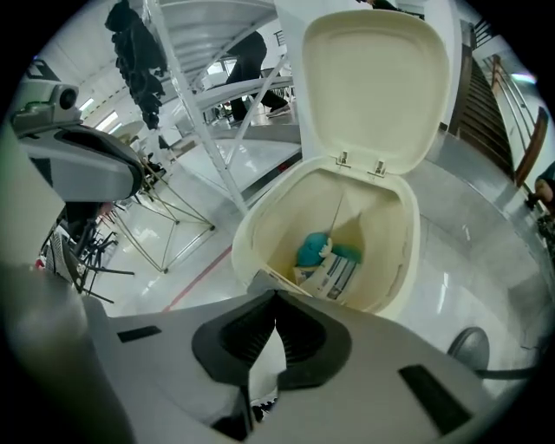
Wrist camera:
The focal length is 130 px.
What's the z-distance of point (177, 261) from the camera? 702mm
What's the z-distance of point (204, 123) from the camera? 344mm
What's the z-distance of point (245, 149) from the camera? 1011mm
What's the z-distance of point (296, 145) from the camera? 866mm
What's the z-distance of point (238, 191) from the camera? 595mm
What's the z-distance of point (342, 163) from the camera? 223mm
